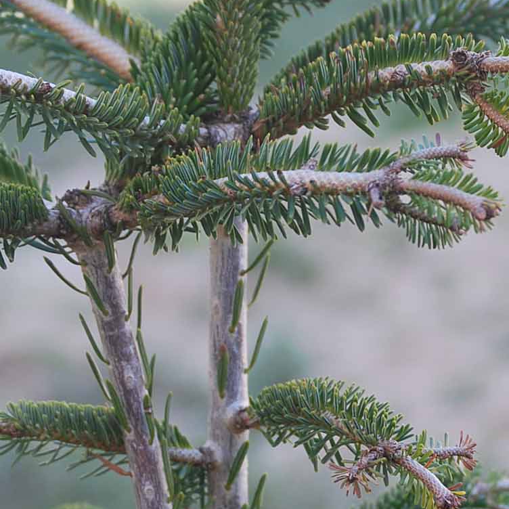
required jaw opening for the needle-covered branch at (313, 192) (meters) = 0.031
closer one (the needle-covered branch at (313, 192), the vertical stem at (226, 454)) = needle-covered branch
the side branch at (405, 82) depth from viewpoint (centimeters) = 63.9
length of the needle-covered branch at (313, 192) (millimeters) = 123
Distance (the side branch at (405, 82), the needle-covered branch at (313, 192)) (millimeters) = 49
